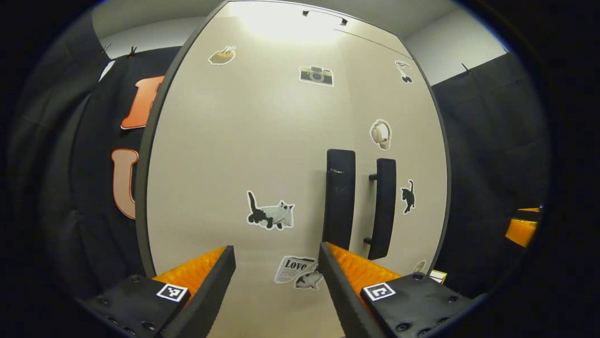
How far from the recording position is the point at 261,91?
0.674ft

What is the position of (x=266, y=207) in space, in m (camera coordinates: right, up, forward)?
(-0.035, -0.047, 0.187)

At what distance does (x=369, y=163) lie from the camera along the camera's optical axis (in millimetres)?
226

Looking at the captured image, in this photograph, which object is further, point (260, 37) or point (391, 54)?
point (391, 54)

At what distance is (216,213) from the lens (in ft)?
0.563

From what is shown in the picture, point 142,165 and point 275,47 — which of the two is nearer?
point 142,165

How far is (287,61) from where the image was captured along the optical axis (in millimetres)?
223

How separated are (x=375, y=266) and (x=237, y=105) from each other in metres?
0.225

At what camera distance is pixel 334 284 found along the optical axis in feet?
0.293

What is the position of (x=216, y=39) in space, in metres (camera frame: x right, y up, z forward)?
(-0.130, 0.248, 0.201)

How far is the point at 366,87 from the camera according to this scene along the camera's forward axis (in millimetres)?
248

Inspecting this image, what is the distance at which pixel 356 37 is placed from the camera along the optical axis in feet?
0.914

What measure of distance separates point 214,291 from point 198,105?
21.6cm

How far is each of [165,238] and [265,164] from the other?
15.6 cm

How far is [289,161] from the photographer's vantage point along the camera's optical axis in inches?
7.86

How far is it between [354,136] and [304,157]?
7.7cm

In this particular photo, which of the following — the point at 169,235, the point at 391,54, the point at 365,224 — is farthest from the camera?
the point at 391,54

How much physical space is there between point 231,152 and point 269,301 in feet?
0.711

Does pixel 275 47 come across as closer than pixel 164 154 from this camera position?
No

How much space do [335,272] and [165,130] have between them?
235mm

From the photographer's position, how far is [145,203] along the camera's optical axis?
150 millimetres

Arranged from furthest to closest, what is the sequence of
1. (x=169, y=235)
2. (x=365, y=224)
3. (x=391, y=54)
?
(x=391, y=54) > (x=365, y=224) > (x=169, y=235)

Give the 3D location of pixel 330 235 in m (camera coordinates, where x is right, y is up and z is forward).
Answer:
(0.030, -0.072, 0.160)
